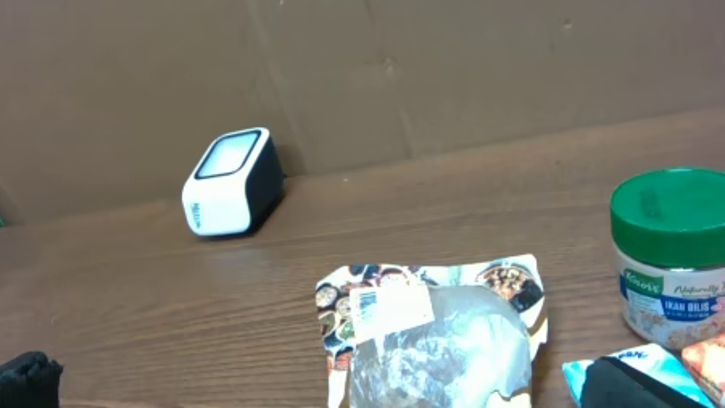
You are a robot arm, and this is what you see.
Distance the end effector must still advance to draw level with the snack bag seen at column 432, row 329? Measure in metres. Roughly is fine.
0.16 metres
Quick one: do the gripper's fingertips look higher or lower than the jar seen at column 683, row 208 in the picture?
lower
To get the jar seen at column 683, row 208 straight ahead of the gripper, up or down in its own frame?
down
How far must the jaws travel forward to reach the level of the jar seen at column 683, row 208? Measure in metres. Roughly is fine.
0.17 metres
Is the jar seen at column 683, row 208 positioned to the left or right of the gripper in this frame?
right
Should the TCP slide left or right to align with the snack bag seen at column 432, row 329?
right
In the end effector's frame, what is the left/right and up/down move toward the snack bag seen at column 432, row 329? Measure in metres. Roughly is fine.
0.05 metres to the right, then 0.12 metres down
